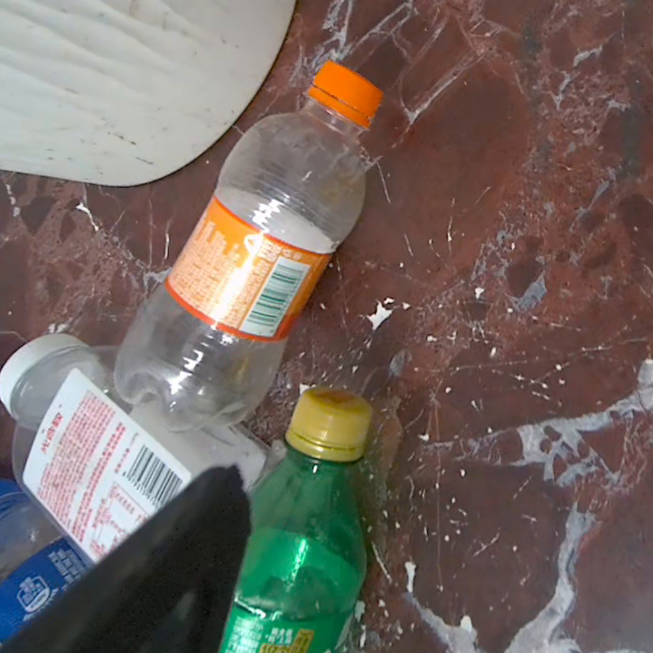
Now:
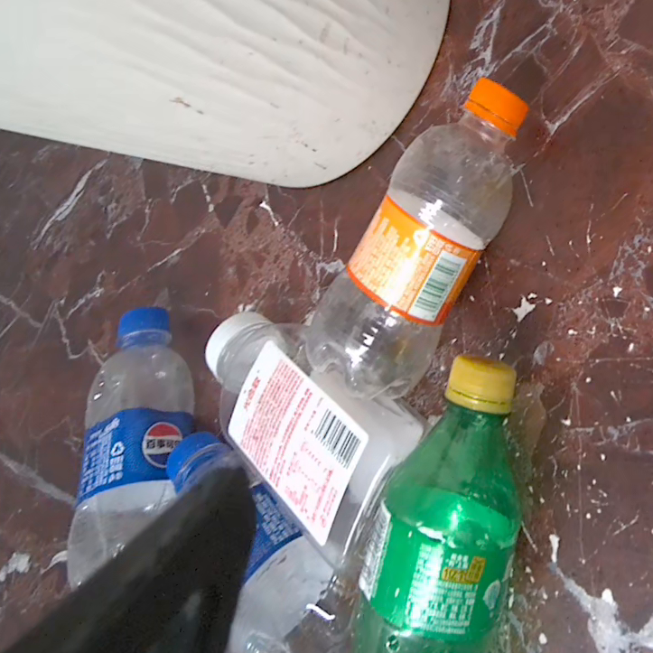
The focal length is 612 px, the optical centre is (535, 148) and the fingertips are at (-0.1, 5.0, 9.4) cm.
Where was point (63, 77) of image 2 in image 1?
out of view
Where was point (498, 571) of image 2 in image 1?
[329, 640]
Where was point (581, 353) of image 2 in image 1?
[440, 361]
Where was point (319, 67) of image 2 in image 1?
[129, 45]
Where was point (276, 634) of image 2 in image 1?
out of view
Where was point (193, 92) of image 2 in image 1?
out of view
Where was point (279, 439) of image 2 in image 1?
[84, 485]
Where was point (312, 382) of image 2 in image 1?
[125, 415]
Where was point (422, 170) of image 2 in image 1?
[255, 166]
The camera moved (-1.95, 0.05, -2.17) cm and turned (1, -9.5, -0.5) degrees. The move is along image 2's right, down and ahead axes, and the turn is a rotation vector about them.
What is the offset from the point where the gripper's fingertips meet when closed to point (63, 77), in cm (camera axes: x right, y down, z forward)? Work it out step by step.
Same point in image 1: out of view, so can't triangulate
Estimated depth ≈ 24.9 cm
Right of the camera = (x - centre x) · depth / focal length = (63 - 535) · 24.9 / 612 = -19.2 cm
Down from the camera = (y - centre y) · depth / focal length = (77 - 148) · 24.9 / 612 = -2.9 cm
From the fingertips = (right, down, depth) - fingertips = (-19.2, -2.9, 24.9) - (-0.1, 5.0, 9.4) = (-19.1, -7.9, 15.5) cm
Between the fingers? no
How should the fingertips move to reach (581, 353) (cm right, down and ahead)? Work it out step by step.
Same point in image 1: (440, 361)
Lens distortion: small
With the camera's turn undone = (440, 361) rotated by (-1, 9.5, 0.5) degrees = (540, 370)
Disparity in x = 540 - 581 = -41 px
Pixels from centre = 540 - 535 = 5 px
Depth = (focal length · move right - pixels from centre · move ahead) / disparity = (612 · (-1.95) - 5 · (-2.17)) / (-41) = (-1193.4 - (-10.85)) / (-41) = -1182.55 / (-41) = 28.8 cm
Right of the camera ≈ 2.1 cm
Down from the camera ≈ 9.0 cm
From the fingertips = (right, down, depth) - fingertips = (2.1, 9.0, 28.8) - (-0.1, 5.0, 9.4) = (2.2, 4.0, 19.4) cm
Between the fingers? no
